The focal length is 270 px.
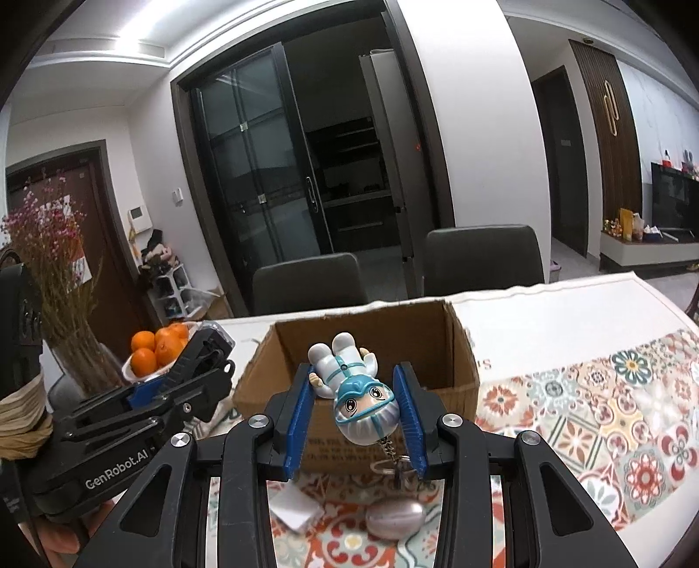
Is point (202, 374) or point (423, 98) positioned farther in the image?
point (423, 98)

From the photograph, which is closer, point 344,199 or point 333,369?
point 333,369

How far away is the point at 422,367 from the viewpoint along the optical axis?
0.359m

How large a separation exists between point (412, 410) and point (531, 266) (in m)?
0.787

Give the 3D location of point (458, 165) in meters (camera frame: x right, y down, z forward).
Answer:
(0.522, -0.674, 1.146)

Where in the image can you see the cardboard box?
(454,349)

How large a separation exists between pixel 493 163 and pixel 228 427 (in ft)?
4.834

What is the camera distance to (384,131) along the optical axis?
1.334 meters

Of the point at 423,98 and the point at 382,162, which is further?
the point at 382,162

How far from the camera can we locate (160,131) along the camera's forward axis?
1.243 metres

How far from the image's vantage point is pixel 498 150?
1.059 metres

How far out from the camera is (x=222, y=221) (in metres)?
1.623

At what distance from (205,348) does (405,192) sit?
5.047ft

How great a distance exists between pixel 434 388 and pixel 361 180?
316.7 cm

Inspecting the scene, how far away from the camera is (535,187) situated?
1098 mm

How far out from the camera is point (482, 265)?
728 millimetres

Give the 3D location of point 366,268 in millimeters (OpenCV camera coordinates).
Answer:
(144, -354, 2924)

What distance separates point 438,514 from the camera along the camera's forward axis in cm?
20.8
